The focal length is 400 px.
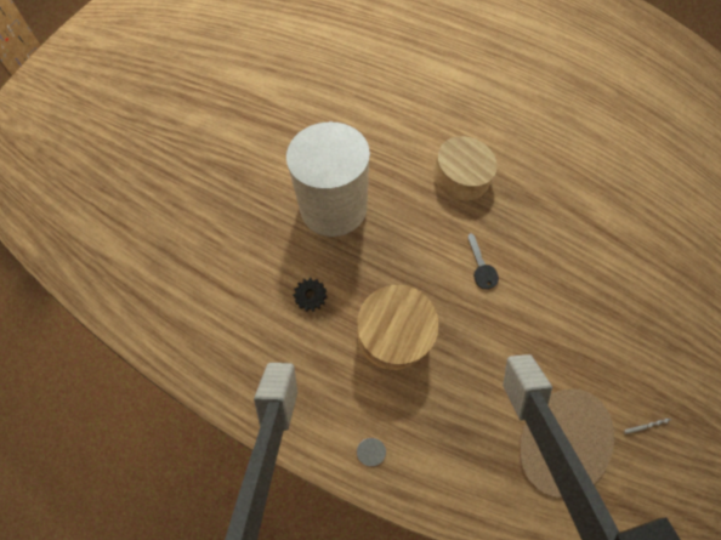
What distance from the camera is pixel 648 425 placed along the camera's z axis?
0.273 m

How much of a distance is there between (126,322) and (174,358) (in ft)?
0.197

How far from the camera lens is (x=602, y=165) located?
0.370 metres

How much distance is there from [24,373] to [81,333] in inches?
11.92

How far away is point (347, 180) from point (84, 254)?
280mm

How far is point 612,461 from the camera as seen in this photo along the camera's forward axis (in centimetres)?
26.7

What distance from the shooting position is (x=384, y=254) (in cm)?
33.2

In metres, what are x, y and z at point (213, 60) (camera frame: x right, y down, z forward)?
(-0.184, -0.258, 0.420)

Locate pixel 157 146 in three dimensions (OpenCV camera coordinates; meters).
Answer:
(-0.219, -0.132, 0.374)

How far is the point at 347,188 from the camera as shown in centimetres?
27.2

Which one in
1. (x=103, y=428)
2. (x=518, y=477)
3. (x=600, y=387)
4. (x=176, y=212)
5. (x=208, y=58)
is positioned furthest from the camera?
(x=103, y=428)

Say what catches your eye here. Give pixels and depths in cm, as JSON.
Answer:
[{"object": "cylinder", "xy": [396, 327], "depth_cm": 27.0}, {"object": "coin", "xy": [370, 452], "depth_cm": 27.5}, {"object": "gear", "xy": [307, 288], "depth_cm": 31.4}, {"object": "coaster", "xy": [582, 432], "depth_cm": 27.4}, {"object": "key", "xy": [482, 270], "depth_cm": 32.3}]

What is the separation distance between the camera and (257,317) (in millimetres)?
312

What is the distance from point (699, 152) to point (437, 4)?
424 millimetres

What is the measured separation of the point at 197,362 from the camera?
29.9 cm

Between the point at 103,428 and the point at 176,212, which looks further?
the point at 103,428

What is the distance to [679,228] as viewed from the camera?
0.345m

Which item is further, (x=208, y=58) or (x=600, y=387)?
(x=208, y=58)
